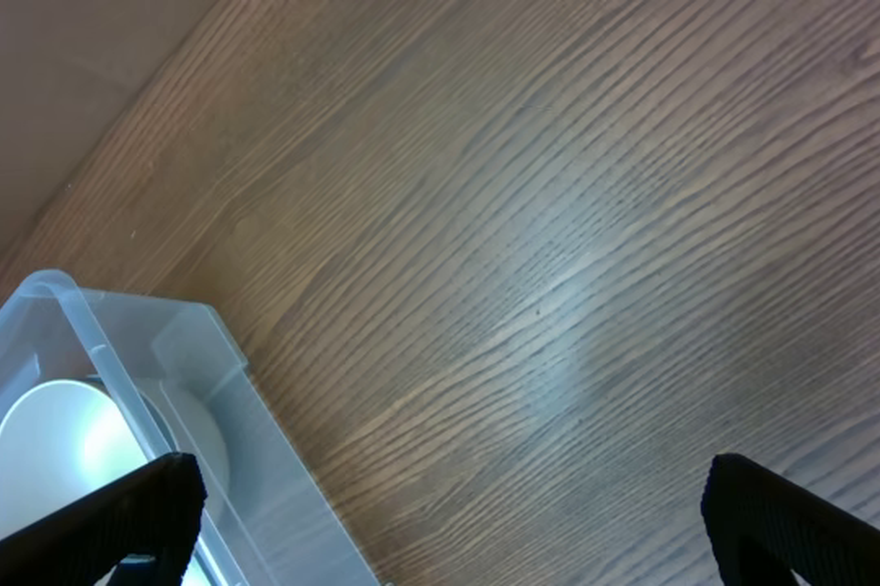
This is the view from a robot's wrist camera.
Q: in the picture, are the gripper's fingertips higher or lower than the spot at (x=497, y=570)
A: The gripper's fingertips are higher in the picture.
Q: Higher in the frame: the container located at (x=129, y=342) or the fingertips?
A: The container located at (x=129, y=342) is higher in the frame.
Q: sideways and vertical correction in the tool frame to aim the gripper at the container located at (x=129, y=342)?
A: Aligning the claw with the container located at (x=129, y=342) in the gripper frame takes 21.3 cm to the left and 10.7 cm down.
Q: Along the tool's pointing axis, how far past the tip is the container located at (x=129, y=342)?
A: The forward distance from the fingertips along the gripper's pointing direction to the container located at (x=129, y=342) is 23.3 cm.
